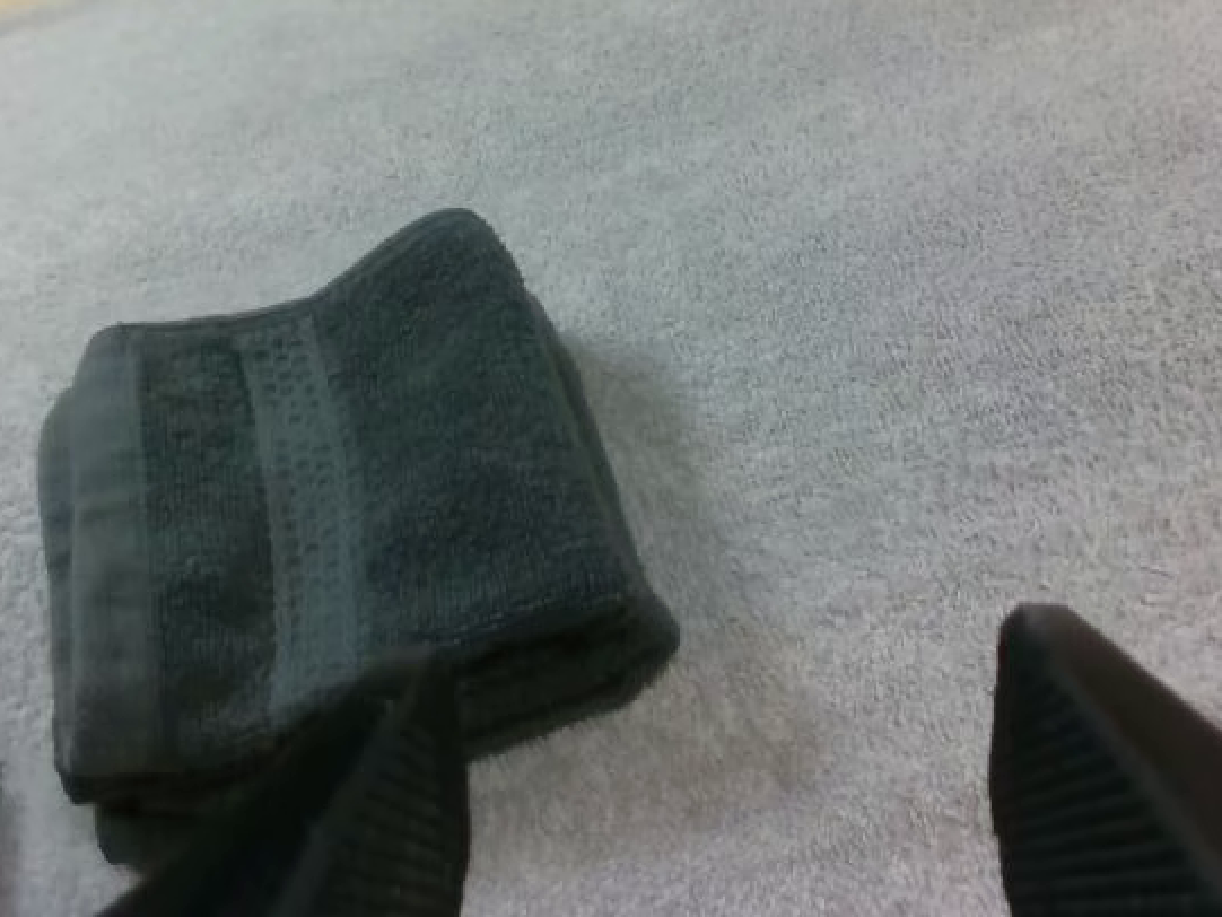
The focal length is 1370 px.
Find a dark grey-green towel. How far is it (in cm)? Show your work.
Location: (342, 477)
Opposite edges: (53, 626), (594, 435)
Span in pixels = √((594 − 53)² + (626 − 435)²) = 574 px
Physical span ≈ 13.9 cm
Depth = focal length × physical span / span in pixels = 1370 × 13.9 / 574 = 33.2 cm
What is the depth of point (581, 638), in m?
0.322
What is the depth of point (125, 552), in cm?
33.0
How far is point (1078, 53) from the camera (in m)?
0.476
